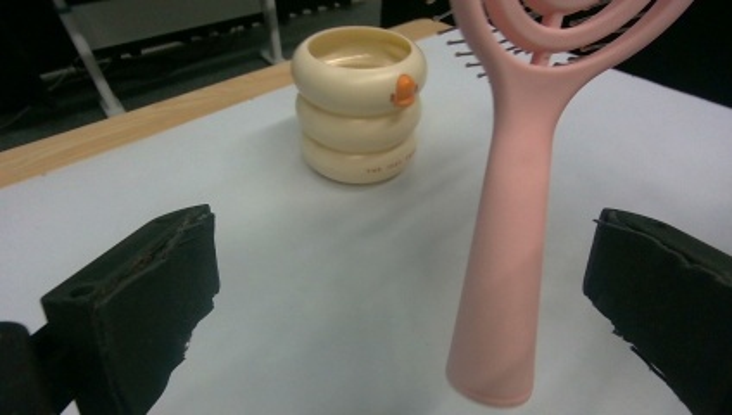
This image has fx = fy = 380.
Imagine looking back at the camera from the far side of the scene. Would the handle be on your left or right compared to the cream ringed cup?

left

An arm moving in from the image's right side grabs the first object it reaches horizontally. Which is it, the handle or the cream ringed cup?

the handle

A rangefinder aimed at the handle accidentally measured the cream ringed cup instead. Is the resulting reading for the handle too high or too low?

too high

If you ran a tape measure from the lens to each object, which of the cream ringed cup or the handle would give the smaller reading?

the handle

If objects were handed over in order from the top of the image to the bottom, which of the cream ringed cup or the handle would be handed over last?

the handle

